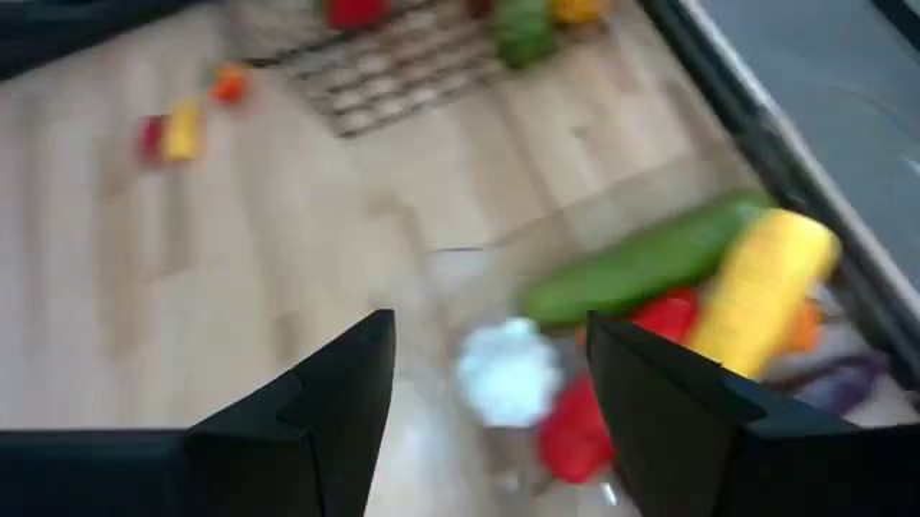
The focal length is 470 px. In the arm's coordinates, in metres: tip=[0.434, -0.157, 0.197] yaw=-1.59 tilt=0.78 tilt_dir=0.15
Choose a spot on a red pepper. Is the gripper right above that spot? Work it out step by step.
Red pepper: pixel (572, 437)
Going straight down, the gripper lands at: (526, 402)
Gap right in the picture ≈ 0.022 m
Gap up in the picture ≈ -0.018 m
Picture right, in the arm's axes = (cos(yaw), sin(yaw)) = (cos(-1.59), sin(-1.59)) = (-0.019, -1.000)
Picture up, in the arm's axes = (-sin(yaw), cos(yaw)) = (1.000, -0.019)
Move = gap right × picture right + gap up × picture up = 0.022 × (-0.019, -1.000) + (-0.018) × (1.000, -0.019) = (-0.018, -0.022) m
New position = tip + move = (0.434, -0.157) + (-0.018, -0.022) = (0.416, -0.179) m
Distance to move = √((-0.018)² + (-0.022)²) = 0.028 m
Lined up (within 0.02 m)? 0.028 ≥ 0.02, so no
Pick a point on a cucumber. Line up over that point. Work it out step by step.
Cucumber: pixel (666, 257)
Going straight down, the gripper lands at: (526, 402)
Gap right in the picture ≈ 0.083 m
Gap up in the picture ≈ 0.076 m
Picture right, in the arm's axes = (cos(yaw), sin(yaw)) = (cos(-1.59), sin(-1.59)) = (-0.019, -1.000)
Picture up, in the arm's axes = (-sin(yaw), cos(yaw)) = (1.000, -0.019)
Move = gap right × picture right + gap up × picture up = 0.083 × (-0.019, -1.000) + 0.076 × (1.000, -0.019) = (0.074, -0.084) m
New position = tip + move = (0.434, -0.157) + (0.074, -0.084) = (0.508, -0.241) m
Distance to move = √(0.074² + (-0.084)²) = 0.112 m
Lined up to begin with (within 0.02 m)? 0.112 ≥ 0.02, so no
